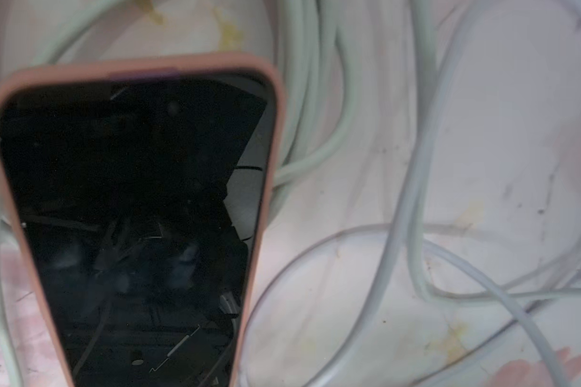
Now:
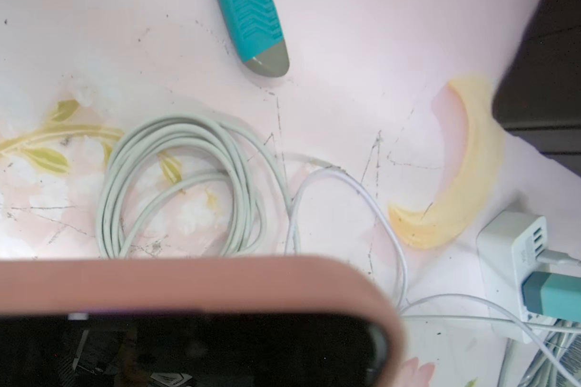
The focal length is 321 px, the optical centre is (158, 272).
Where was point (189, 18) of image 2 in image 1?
out of view
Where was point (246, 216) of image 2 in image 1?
[312, 81]
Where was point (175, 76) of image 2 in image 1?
out of view
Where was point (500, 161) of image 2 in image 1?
out of view
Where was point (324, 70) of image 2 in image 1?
out of view
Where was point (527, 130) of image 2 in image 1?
out of view
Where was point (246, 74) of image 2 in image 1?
out of view
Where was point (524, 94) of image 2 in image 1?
out of view
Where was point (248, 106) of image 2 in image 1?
out of view
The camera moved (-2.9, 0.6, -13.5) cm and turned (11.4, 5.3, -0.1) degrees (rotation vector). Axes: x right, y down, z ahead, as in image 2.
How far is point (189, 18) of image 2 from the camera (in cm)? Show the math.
Same point in image 1: out of view, so can't triangulate
Depth ≈ 21.1 cm
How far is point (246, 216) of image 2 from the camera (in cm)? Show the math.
Same point in image 1: (312, 81)
Lens distortion: small, but non-square pixels can throw off triangulation
Depth ≈ 25.2 cm
